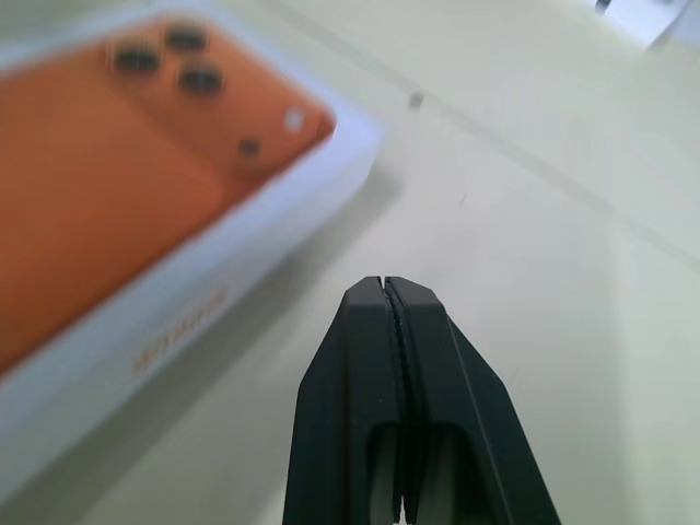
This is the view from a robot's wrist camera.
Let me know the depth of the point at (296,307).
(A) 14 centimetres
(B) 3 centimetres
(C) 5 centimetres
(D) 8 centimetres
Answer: (A) 14 centimetres
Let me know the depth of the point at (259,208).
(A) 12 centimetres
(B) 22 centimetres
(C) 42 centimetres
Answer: (A) 12 centimetres
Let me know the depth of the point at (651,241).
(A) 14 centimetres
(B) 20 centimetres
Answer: (B) 20 centimetres
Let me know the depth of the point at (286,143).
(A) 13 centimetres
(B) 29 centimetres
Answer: (A) 13 centimetres
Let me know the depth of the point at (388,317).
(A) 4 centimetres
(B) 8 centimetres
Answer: (B) 8 centimetres
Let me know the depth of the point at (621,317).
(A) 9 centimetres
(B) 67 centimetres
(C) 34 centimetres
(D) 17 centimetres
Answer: (D) 17 centimetres
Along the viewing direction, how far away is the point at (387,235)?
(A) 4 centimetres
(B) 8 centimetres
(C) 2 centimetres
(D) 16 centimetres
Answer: (D) 16 centimetres
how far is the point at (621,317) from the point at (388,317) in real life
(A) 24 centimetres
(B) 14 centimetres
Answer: (B) 14 centimetres
